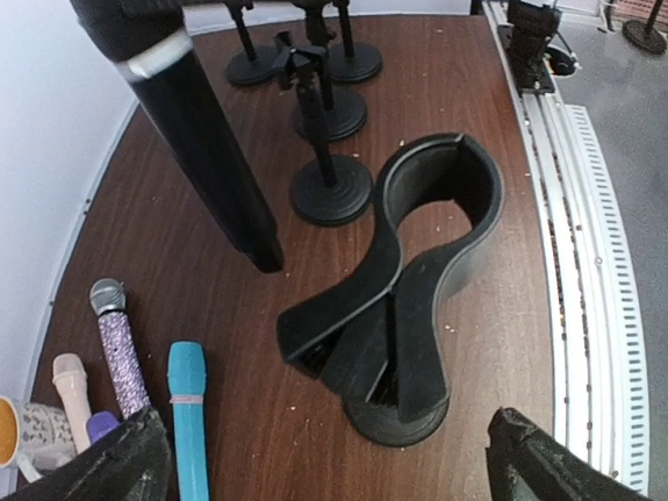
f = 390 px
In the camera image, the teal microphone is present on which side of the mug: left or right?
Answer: right
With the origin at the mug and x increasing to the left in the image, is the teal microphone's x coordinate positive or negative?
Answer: negative
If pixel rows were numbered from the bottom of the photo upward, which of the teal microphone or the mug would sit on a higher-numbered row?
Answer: the teal microphone
